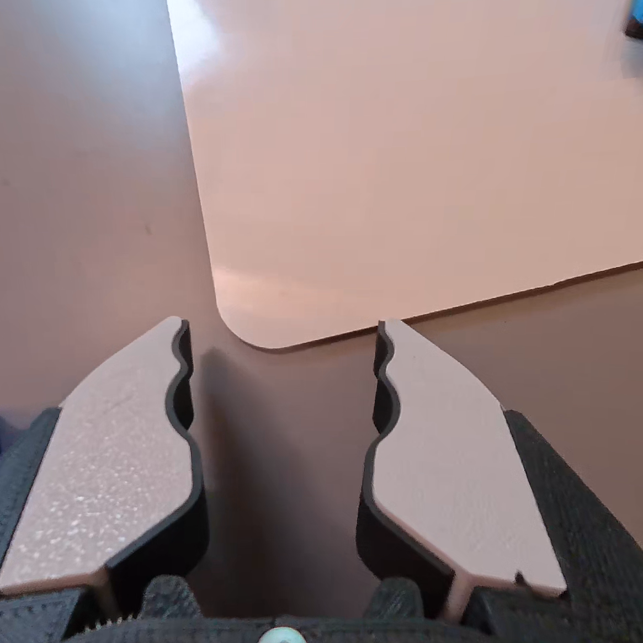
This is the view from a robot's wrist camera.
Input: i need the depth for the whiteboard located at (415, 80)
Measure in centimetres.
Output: 18.2
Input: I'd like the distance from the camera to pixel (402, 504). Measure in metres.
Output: 0.071
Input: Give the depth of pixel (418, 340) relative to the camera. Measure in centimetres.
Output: 11.7
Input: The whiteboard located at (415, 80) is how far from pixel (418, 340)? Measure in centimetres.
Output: 11.8
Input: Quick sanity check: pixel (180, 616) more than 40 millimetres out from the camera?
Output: Yes
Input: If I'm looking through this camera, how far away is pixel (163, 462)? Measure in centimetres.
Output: 7.5
